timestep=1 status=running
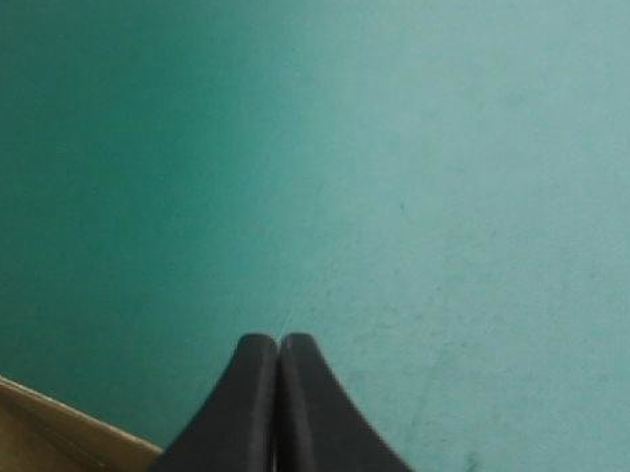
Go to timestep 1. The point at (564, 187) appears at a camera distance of 394 mm.
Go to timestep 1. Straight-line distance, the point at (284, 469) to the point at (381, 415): 255 mm.
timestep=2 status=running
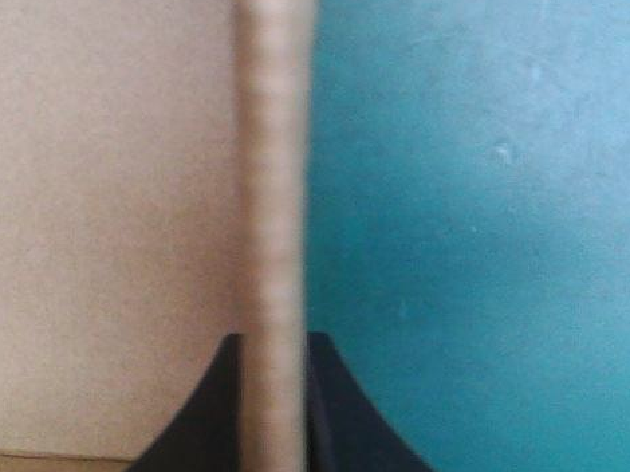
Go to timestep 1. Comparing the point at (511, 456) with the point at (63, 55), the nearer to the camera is the point at (511, 456).
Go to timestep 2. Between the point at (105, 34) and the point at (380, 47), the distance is 59 mm.
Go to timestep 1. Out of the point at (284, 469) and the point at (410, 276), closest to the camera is the point at (284, 469).
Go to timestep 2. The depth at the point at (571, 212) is 143 mm.
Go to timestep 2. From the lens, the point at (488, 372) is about 155 mm away.
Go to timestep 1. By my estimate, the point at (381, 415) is 347 mm from the camera.
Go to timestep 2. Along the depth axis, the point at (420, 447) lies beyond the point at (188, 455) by 83 mm.
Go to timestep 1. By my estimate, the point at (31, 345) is 387 mm from the camera.
